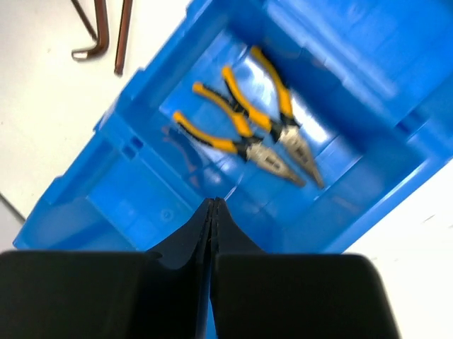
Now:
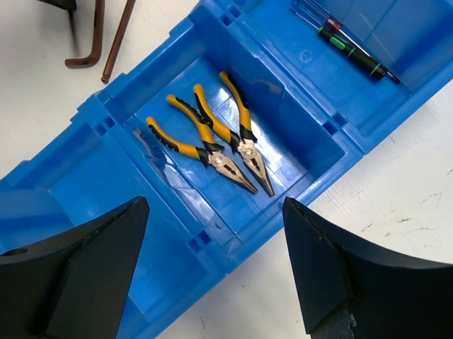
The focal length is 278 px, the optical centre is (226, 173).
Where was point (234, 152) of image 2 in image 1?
[276, 142]
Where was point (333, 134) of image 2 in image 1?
[409, 136]
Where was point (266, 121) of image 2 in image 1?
[311, 100]
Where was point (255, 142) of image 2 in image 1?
[299, 127]
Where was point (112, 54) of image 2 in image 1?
[121, 40]
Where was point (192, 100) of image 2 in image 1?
[221, 86]
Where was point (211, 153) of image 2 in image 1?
[250, 147]
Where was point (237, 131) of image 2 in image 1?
[278, 119]
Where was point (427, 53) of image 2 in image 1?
out of view
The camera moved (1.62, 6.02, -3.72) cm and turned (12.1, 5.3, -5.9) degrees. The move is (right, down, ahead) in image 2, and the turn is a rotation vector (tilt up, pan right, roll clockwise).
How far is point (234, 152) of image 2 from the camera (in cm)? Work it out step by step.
In image 1: (276, 142)
Lens distortion: small
With the camera's turn undone = (276, 142) rotated by (-12.1, -5.3, 5.9) degrees = (250, 205)
Disparity in y = 205 − 152 = 53 px
Pixels from centre = 205 − 173 = 32 px
Depth = (focal length × move down − pixels from centre × move ahead) / disparity = (278 × 6.02 − 32 × (-3.72)) / 53 = (1673.56 − (-119.04)) / 53 = 1792.6 / 53 = 33.8 cm
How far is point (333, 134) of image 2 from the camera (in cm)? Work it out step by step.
In image 1: (409, 136)
Lens distortion: small
With the camera's turn undone = (409, 136) rotated by (-12.1, -5.3, 5.9) degrees = (374, 212)
Disparity in y = 212 − 134 = 78 px
Pixels from centre = 212 − 173 = 39 px
Depth = (focal length × move down − pixels from centre × move ahead) / disparity = (278 × 6.02 − 39 × (-3.72)) / 78 = (1673.56 − (-145.08)) / 78 = 1818.64 / 78 = 23.3 cm
